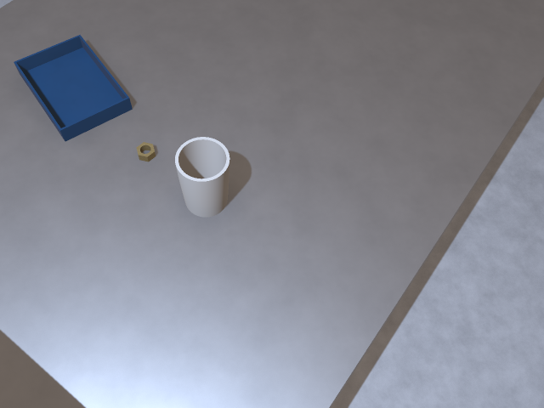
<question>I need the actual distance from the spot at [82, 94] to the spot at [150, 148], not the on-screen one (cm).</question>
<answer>17.1 centimetres.</answer>
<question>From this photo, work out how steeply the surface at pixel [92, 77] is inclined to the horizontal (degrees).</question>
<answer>0°.</answer>
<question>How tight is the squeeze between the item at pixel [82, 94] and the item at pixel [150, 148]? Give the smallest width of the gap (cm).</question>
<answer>7.9 centimetres.</answer>
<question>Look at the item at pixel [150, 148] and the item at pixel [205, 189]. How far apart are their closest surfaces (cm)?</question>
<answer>7.9 centimetres.</answer>
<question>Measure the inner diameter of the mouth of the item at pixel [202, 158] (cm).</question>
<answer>6.4 centimetres.</answer>
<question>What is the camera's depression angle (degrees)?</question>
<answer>60°.</answer>
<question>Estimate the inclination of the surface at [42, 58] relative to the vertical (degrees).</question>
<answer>1°.</answer>
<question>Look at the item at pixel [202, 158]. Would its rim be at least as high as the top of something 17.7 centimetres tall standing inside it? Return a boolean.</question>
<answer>False</answer>
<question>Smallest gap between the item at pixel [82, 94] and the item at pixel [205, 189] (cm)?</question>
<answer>18.0 centimetres.</answer>
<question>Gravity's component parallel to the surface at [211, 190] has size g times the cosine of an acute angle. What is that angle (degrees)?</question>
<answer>2°.</answer>
